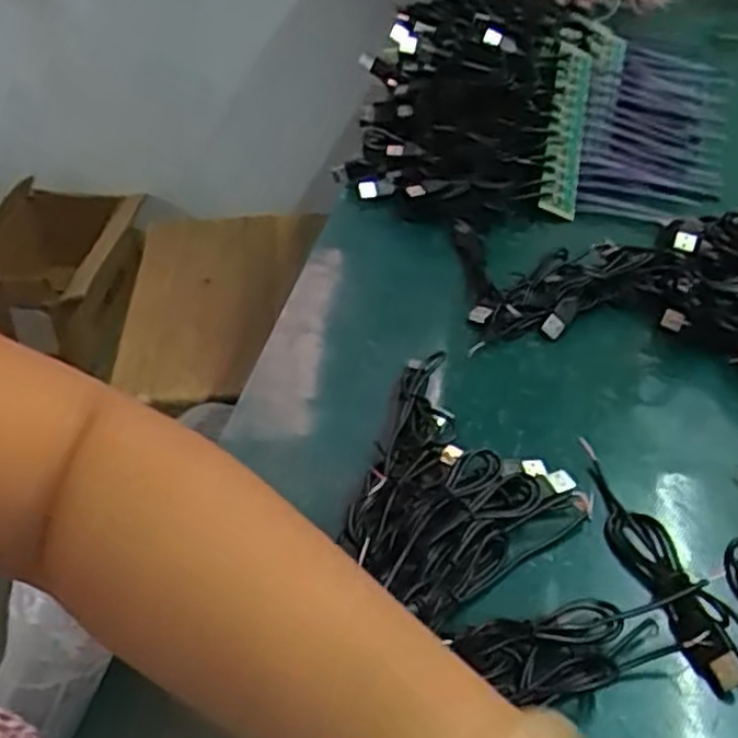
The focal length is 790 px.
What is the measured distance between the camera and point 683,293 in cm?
50.5

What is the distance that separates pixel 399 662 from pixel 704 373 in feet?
1.122

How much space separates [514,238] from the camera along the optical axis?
0.603 meters

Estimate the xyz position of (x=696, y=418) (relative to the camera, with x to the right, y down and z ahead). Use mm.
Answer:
(192, 29, 460)

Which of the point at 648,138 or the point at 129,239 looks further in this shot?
the point at 129,239

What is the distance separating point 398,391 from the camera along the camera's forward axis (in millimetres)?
453

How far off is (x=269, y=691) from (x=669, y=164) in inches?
22.43

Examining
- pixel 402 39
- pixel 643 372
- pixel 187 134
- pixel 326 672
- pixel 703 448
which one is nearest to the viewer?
pixel 326 672

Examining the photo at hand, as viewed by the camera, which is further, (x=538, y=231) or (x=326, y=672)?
(x=538, y=231)

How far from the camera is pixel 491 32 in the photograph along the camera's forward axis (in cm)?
64.5

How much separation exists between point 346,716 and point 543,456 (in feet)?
0.781

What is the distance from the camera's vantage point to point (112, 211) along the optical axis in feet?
5.156

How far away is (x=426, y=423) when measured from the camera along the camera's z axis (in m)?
0.414

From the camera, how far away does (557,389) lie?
1.550ft

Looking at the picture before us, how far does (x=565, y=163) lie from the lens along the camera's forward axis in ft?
2.031

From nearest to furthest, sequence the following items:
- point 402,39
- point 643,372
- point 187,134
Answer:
point 643,372 < point 402,39 < point 187,134

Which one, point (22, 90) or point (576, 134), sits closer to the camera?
point (576, 134)

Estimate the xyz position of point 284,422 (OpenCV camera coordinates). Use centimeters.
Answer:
(-4.7, 2.9, 43.7)

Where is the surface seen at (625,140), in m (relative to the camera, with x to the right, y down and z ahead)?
(0.213, -0.190, 0.653)

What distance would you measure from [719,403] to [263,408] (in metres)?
0.267

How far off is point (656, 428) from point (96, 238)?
1380 mm

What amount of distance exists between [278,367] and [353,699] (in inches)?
10.68

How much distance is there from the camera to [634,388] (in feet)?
1.569
